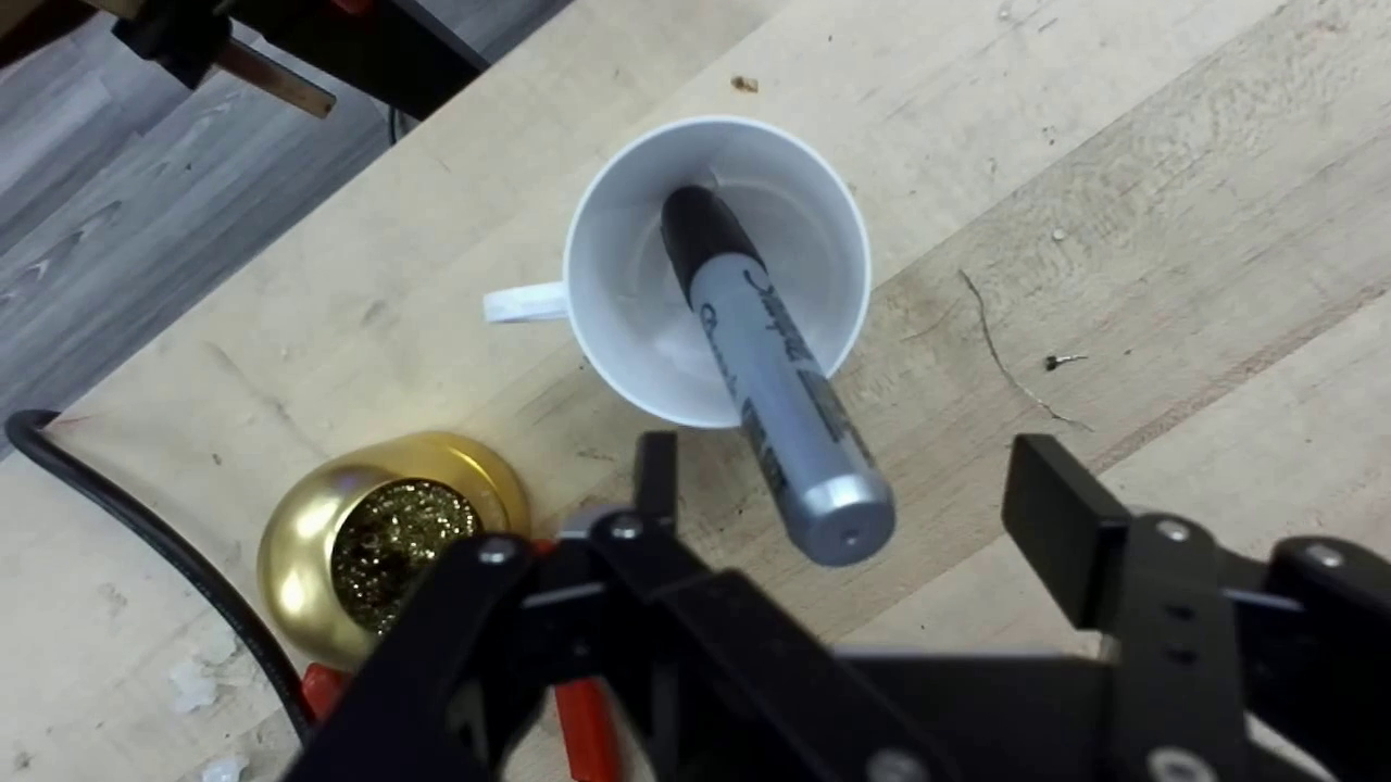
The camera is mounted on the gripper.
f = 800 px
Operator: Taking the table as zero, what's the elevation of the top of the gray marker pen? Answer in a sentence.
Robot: It reaches 13.3 cm.
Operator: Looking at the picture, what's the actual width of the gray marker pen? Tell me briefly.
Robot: About 1.9 cm.
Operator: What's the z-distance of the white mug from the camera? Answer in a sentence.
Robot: It's 22.4 cm away.
